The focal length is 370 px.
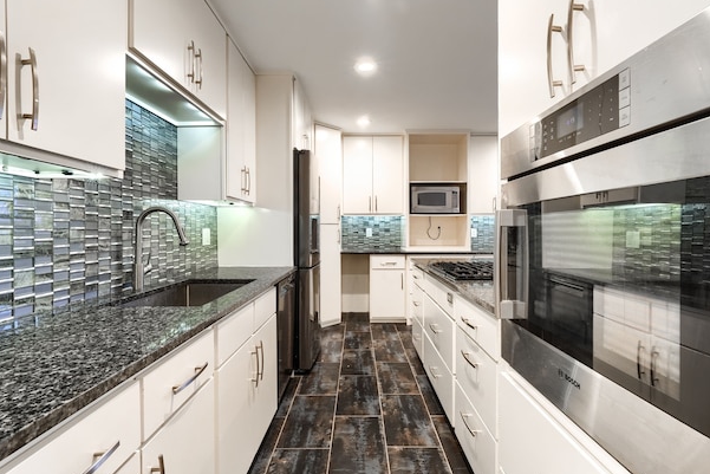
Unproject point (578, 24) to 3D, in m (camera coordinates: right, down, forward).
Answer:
(0.48, -0.46, 0.79)

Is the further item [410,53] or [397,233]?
[397,233]

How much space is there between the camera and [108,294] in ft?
5.40

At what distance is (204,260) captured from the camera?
272cm

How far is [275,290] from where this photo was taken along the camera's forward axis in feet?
7.48

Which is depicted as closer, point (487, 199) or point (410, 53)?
point (410, 53)

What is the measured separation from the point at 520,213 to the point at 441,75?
8.13 ft

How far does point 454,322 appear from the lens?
1964 mm

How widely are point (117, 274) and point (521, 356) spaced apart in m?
1.73

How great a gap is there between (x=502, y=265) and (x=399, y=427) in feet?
4.97

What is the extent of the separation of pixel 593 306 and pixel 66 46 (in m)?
1.45

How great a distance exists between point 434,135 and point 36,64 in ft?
14.9

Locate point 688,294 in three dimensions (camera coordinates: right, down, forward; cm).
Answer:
(48, 8, 52)

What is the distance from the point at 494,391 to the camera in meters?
1.35

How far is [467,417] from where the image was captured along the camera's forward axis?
170 centimetres

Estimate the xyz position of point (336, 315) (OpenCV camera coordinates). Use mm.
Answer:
(-228, 962, 4537)

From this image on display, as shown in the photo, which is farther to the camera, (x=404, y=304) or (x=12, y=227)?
(x=404, y=304)

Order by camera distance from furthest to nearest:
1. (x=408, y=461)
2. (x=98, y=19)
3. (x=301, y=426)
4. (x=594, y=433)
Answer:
(x=301, y=426) > (x=408, y=461) > (x=98, y=19) > (x=594, y=433)

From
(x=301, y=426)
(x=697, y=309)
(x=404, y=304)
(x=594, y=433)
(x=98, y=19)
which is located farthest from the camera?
(x=404, y=304)

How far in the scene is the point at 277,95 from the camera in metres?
3.01

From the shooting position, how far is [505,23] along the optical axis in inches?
48.6

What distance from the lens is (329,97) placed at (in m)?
3.64

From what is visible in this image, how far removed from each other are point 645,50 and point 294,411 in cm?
247
